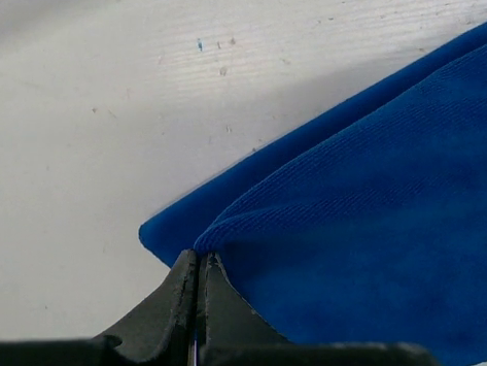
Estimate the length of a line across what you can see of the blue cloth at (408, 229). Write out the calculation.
True span ≈ 15.2 cm
Edges: (338, 105), (481, 360)
Apparent span = √((481 - 338)² + (360 - 105)²) = 292 px
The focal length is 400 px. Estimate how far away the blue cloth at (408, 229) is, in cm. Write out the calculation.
Depth = focal length · true span / apparent span = 400 · 15.2 / 292 = 20.8 cm
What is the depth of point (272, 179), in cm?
17.7
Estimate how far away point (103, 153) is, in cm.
25.2
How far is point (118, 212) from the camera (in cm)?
26.0
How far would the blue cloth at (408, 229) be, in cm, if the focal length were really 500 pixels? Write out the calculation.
Depth = focal length · true span / apparent span = 500 · 15.2 / 292 = 26.0 cm
